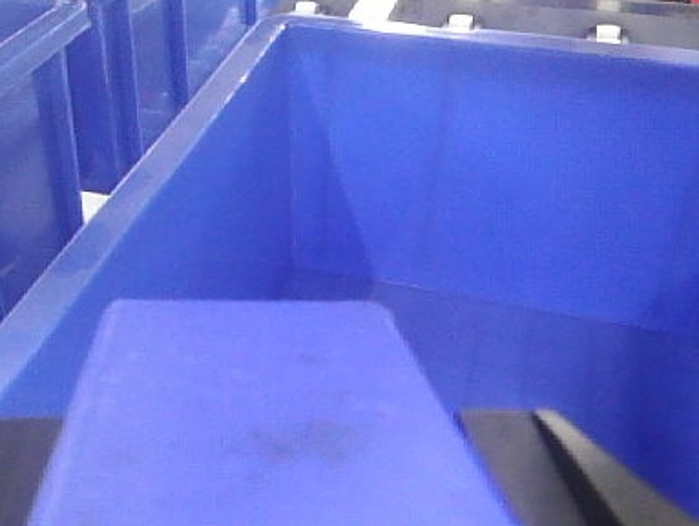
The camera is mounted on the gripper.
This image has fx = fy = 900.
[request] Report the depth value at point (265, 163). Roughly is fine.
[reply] Somewhere near 50 cm.
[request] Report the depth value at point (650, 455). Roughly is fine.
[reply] Somewhere near 48 cm.
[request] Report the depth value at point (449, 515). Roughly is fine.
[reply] Somewhere near 7 cm.
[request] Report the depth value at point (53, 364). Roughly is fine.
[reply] Somewhere near 30 cm.
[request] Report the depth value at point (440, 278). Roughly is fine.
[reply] Somewhere near 58 cm.
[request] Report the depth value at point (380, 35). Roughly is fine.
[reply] Somewhere near 50 cm.
